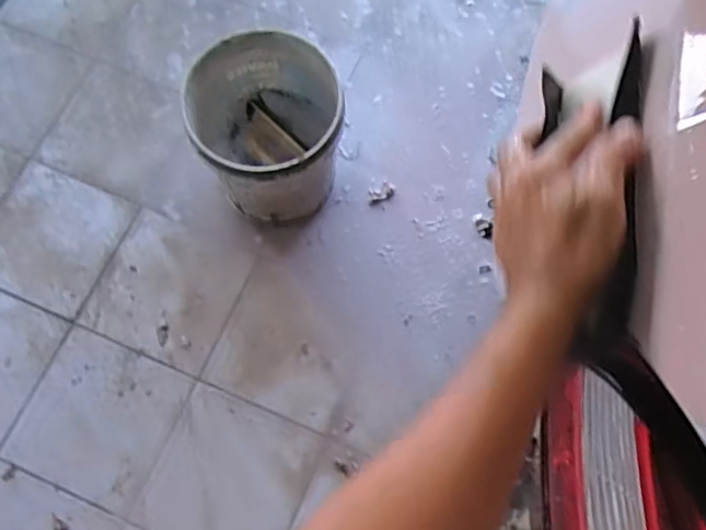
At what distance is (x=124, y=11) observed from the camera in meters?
1.650

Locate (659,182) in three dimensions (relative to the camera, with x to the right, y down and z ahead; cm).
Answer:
(19.0, -5.1, 40.1)

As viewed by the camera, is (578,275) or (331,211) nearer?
(578,275)

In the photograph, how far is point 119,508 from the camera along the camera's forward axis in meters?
1.268

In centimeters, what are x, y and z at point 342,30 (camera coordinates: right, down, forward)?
(-2.7, -58.7, 161.6)

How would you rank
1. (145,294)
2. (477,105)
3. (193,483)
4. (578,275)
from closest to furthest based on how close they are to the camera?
(578,275) < (193,483) < (145,294) < (477,105)

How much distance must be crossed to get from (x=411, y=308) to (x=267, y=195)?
0.393 metres

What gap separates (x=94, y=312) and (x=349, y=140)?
689mm

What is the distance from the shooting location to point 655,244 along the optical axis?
1.284 feet

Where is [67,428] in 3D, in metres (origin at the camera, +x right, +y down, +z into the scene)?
(-0.580, 0.332, 1.311)

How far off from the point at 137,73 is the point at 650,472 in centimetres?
150.4

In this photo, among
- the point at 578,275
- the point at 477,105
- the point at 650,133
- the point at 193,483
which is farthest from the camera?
the point at 477,105

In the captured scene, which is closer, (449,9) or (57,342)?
(57,342)

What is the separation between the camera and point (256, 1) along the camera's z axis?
1.652m

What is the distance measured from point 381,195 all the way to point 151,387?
0.650 m

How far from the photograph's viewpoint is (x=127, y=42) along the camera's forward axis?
1.612 metres

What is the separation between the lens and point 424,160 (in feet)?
4.965

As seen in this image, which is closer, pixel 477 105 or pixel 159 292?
pixel 159 292

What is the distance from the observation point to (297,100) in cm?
140.6

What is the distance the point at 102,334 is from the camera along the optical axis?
1375 mm

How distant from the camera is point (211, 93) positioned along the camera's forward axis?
1.298 meters

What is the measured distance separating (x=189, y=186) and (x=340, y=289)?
41.6 cm

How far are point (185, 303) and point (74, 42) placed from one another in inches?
29.57
